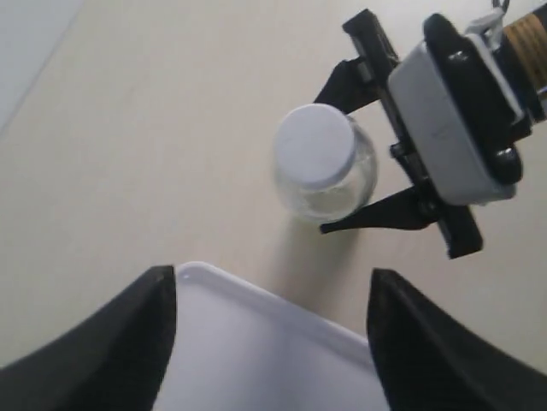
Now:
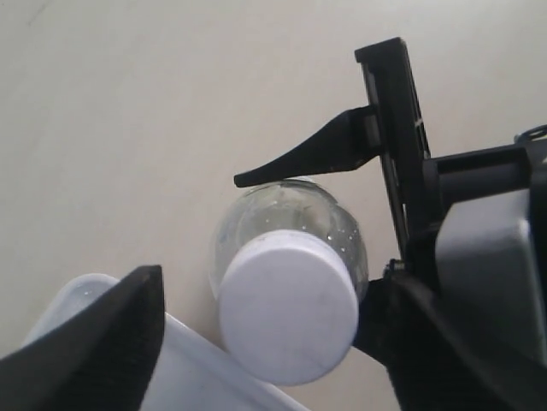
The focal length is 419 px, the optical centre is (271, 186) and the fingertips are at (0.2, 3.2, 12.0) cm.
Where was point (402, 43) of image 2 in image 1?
[370, 12]
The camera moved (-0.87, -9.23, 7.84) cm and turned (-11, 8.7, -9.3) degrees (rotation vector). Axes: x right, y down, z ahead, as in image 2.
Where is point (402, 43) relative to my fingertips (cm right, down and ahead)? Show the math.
Match in image 1: (370, 12)
Lens distortion: small
With the camera's turn undone = (370, 12) rotated by (11, -8.7, 9.3) degrees = (347, -69)
Parallax in y = -69 - 43 = -112 px
Pixels from centre = -69 - 186 = -255 px
Depth = (focal length × move down - pixels from centre × move ahead) / parallax = (419 × (-9.23) - (-255) × 7.84) / (-112) = (-3867.37 - (-1999.2)) / (-112) = -1868.17 / (-112) = 16.7 cm
Right of the camera ≈ 5.1 cm
Down from the camera ≈ -5.6 cm
Offset = (right, down, depth) - fingertips = (5.1, -5.6, 16.7) - (0.2, 3.2, 12.0) = (4.9, -8.8, 4.7) cm
Between the fingers? no
